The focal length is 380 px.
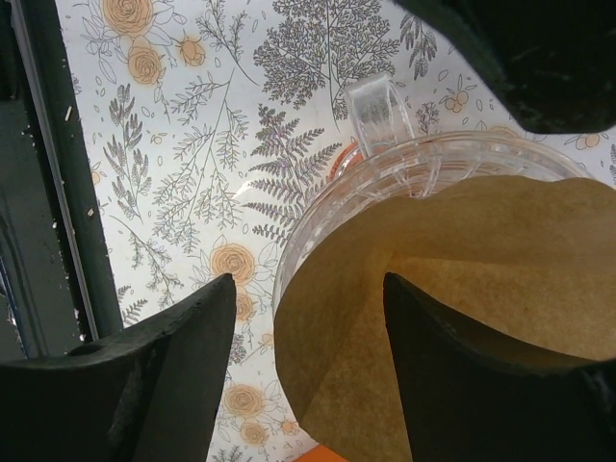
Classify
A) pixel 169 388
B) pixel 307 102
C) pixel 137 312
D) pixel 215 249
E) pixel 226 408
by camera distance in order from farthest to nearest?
pixel 226 408 > pixel 137 312 > pixel 215 249 > pixel 307 102 > pixel 169 388

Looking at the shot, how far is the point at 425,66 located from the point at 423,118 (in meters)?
0.04

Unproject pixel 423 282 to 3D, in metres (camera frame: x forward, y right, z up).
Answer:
(0.144, 0.043, -0.018)

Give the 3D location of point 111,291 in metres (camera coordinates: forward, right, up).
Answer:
(0.353, -0.189, -0.053)

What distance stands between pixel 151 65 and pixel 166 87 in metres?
0.02

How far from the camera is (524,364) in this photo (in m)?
0.06

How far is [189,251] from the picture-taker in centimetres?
33.3

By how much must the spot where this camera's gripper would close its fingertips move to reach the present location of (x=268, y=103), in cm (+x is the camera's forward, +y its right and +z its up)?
(14.4, -3.2, 12.2)

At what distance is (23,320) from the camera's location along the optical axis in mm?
362

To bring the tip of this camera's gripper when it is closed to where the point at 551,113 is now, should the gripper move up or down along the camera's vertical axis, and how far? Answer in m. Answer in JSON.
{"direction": "up", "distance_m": 0.037}

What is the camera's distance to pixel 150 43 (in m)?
0.28

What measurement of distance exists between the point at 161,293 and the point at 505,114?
32.8 centimetres

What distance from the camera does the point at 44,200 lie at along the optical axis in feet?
1.07

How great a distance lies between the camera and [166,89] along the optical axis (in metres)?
0.29

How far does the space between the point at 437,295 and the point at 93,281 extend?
33.0 cm

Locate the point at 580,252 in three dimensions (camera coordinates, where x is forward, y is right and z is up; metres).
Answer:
(0.095, 0.068, -0.004)

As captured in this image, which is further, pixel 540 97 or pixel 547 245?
pixel 547 245

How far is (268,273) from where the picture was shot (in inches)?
13.21

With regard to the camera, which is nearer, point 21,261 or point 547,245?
point 547,245

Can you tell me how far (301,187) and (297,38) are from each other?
0.11 m

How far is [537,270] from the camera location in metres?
0.11

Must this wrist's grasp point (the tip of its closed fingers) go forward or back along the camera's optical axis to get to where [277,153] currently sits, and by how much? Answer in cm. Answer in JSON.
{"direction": "forward", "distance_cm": 15.5}

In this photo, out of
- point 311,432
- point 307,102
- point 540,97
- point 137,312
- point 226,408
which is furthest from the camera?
point 226,408

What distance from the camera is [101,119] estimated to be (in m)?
0.30

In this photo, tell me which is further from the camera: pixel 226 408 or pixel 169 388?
pixel 226 408

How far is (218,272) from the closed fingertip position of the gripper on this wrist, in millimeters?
206

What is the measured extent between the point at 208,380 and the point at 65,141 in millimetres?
301
